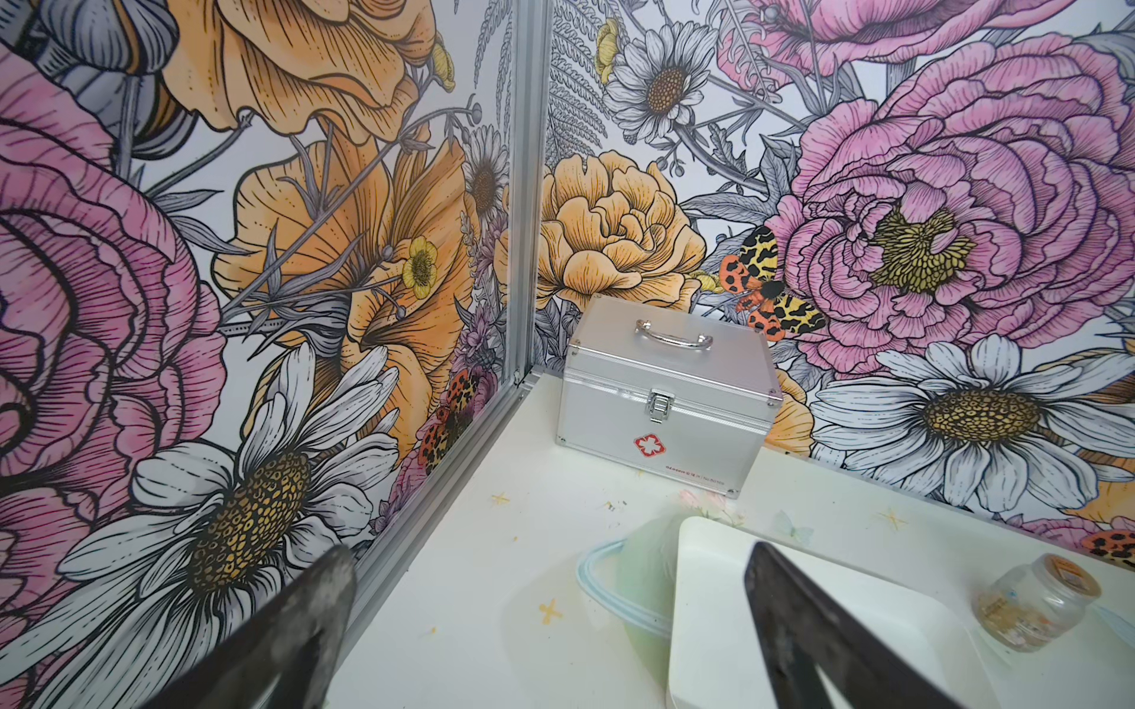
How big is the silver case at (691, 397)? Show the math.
Physical span ≈ 24.8 cm
Opposite edges: (567, 358), (772, 423)
Span in pixels = sqrt((772 - 567)^2 + (423 - 358)^2) = 215 px
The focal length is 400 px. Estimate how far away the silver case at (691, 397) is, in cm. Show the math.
Distance from the camera = focal length * physical span / span in pixels = 400 * 24.8 / 215 = 46.1 cm
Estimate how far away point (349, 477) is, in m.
0.41
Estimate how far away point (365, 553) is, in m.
0.47
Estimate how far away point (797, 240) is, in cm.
50.2
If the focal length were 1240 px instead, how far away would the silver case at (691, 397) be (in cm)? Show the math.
Distance from the camera = focal length * physical span / span in pixels = 1240 * 24.8 / 215 = 143.0 cm
